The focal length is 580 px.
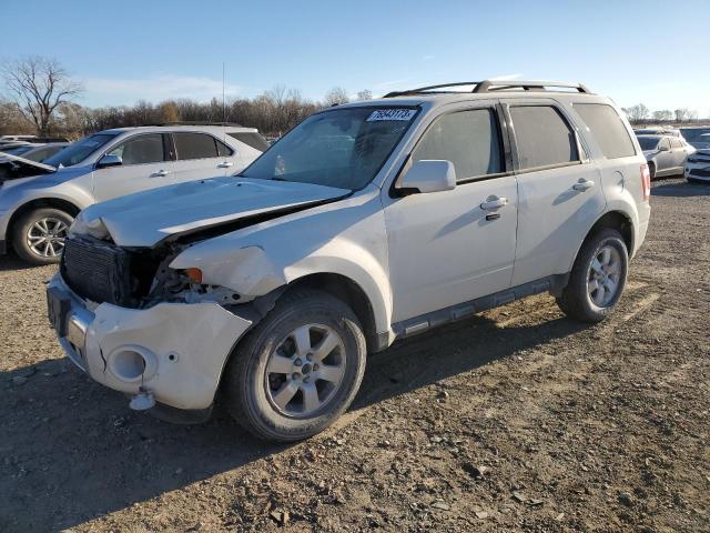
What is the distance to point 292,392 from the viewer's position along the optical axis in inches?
126

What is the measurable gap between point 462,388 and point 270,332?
1569mm

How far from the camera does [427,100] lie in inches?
155

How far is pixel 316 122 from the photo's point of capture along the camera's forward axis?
4.57m

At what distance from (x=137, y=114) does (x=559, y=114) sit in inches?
2260

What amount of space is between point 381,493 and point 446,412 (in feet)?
3.01

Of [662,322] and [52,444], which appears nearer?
[52,444]

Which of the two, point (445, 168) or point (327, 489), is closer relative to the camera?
point (327, 489)

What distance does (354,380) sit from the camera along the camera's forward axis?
3.44m

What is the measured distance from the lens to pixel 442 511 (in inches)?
107

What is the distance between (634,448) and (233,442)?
2242 mm

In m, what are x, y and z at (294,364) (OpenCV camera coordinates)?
(-0.33, 0.54, 3.19)

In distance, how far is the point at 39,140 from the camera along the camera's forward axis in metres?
23.7

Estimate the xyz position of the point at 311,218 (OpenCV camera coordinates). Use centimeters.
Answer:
(-24, -27, 320)

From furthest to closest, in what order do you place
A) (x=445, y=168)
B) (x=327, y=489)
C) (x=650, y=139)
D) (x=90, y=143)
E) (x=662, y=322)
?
1. (x=650, y=139)
2. (x=90, y=143)
3. (x=662, y=322)
4. (x=445, y=168)
5. (x=327, y=489)

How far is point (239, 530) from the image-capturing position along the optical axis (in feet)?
8.62

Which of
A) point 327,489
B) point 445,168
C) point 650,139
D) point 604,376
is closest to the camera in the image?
point 327,489

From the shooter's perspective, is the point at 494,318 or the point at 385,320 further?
the point at 494,318

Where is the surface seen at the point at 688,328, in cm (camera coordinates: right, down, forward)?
(287, 53, 501)

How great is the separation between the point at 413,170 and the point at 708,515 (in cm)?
227

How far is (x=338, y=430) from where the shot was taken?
3447 mm

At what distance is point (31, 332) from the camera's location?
5.05 meters

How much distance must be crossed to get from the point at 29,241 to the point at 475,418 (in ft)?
21.1
